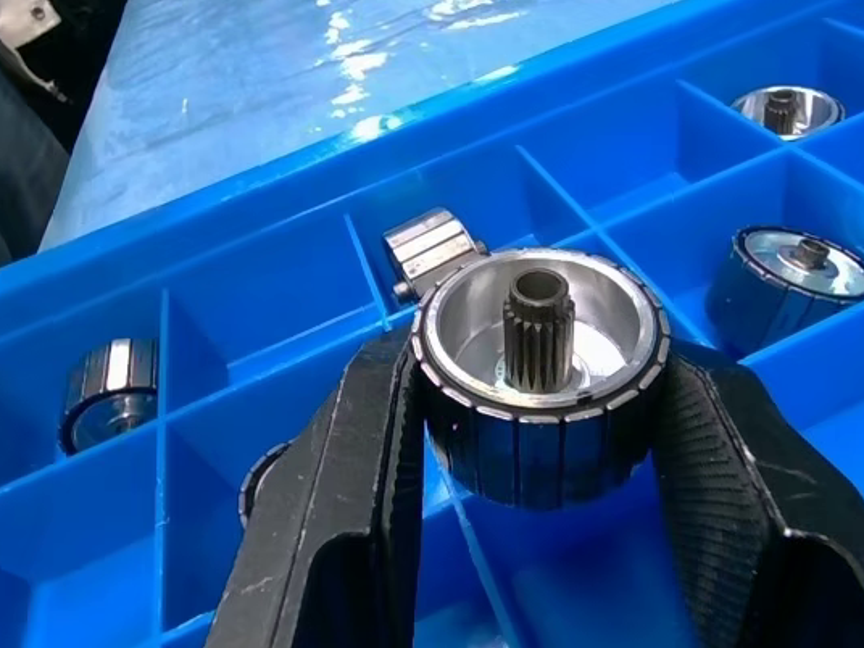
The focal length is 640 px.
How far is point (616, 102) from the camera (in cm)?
17.7
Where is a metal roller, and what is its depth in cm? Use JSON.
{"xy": [537, 358], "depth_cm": 8.1}
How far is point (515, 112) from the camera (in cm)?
17.1
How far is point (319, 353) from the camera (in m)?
0.139
